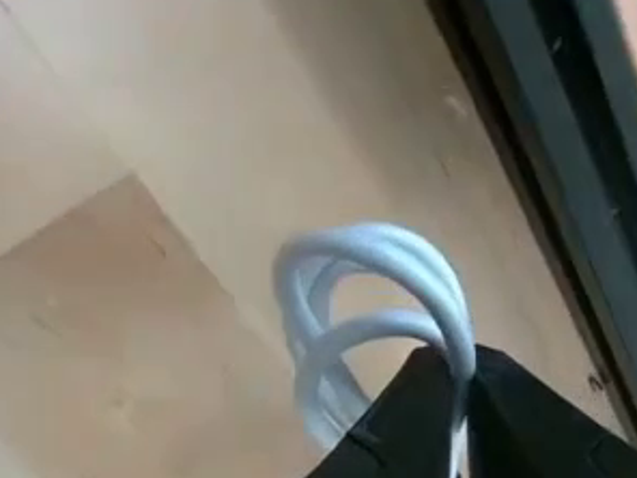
### Is the distance from the camera to pixel (463, 377) smaller than the distance from the camera to pixel (442, 190)? True or false?
True

### I'd like the distance from the camera to pixel (246, 85). (in m)
0.111

### Determine whether pixel (203, 181) is located at a distance greater than 0.06 m from the camera. True or false?
True

